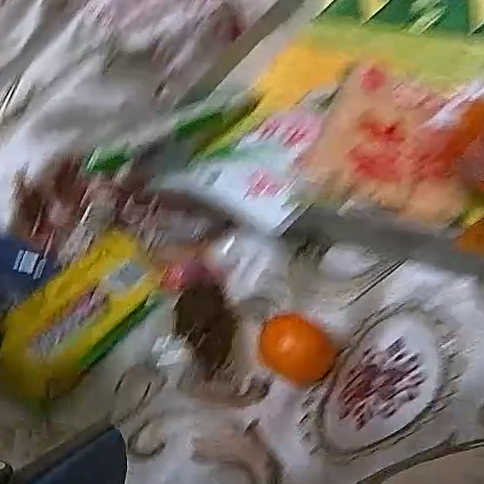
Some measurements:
Which side of the small orange fruit @ [296, 347], right or left from the camera's view, is nearer to the brown wrapper for a hand to reach in? Answer: left
If a reach ended at the small orange fruit @ [296, 347] instead of the brown wrapper, which way must the arm go to fix it, left or right? Answer: left
Would someone who claims the yellow packet @ [77, 324] lies left of the image centre be mistaken? Answer: no
